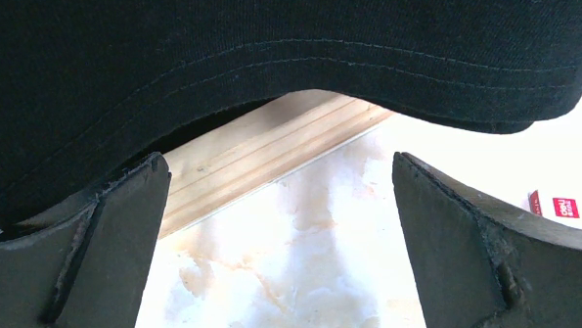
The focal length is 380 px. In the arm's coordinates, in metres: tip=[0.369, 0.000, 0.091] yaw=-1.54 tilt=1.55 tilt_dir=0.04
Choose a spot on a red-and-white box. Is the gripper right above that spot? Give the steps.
Red-and-white box: at (562, 210)
Where the gripper would land: (299, 237)
Gap right in the image ≈ 0.133 m
Gap up in the image ≈ 0.004 m
Image right, in the arm's axes = (cos(yaw), sin(yaw)) = (cos(-1.54), sin(-1.54)) = (0.031, -1.000)
Image up, in the arm's axes = (-sin(yaw), cos(yaw)) = (1.000, 0.031)
Move = gap right × image right + gap up × image up = 0.133 × (0.031, -1.000) + 0.004 × (1.000, 0.031) = (0.008, -0.133) m
Target = tip + move = (0.369, 0.000) + (0.008, -0.133) = (0.377, -0.133) m
Length of the move = √(0.008² + (-0.133)²) = 0.133 m
Lined up (within 0.02 m)? 0.133 ≥ 0.02, so no
